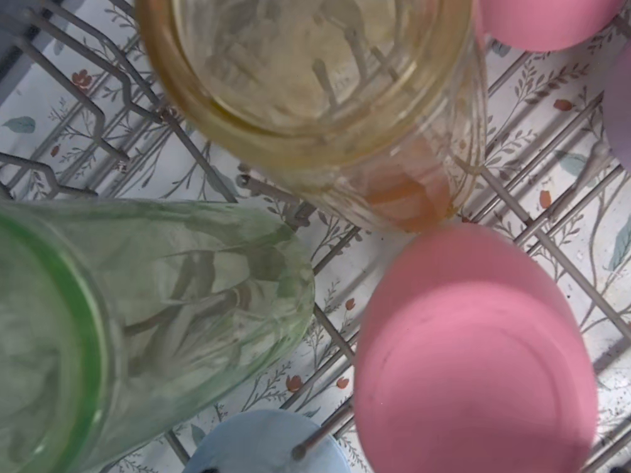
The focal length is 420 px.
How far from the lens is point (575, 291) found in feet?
0.669

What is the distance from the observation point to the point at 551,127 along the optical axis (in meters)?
0.215

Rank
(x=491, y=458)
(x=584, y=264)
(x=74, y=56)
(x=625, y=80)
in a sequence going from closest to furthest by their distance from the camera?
(x=491, y=458), (x=625, y=80), (x=584, y=264), (x=74, y=56)

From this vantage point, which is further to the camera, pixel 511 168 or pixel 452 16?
pixel 511 168

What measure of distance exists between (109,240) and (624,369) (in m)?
0.232

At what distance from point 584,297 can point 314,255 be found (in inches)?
6.23

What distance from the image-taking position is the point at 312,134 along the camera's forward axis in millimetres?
77

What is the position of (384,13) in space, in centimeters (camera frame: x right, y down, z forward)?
(1.3, -3.6, 7.4)

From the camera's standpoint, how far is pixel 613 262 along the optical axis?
197mm

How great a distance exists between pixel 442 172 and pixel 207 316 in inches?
3.00

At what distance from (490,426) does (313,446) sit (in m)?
0.122

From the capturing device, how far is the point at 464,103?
87 millimetres

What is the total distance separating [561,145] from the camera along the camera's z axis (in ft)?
0.695

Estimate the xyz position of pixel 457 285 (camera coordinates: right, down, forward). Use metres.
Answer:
(0.034, 0.011, 0.096)

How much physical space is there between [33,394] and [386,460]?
0.075 metres

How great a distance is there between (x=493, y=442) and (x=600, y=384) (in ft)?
0.502

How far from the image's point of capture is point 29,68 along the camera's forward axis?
1.254ft

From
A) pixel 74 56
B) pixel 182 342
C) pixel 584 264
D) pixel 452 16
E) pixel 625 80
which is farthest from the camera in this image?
pixel 74 56

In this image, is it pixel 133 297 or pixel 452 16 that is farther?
pixel 133 297

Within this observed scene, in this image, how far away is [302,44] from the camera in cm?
7.8

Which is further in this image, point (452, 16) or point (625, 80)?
point (625, 80)

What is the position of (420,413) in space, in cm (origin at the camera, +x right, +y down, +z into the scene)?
(2.5, 3.9, 9.6)

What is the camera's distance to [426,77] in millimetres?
72
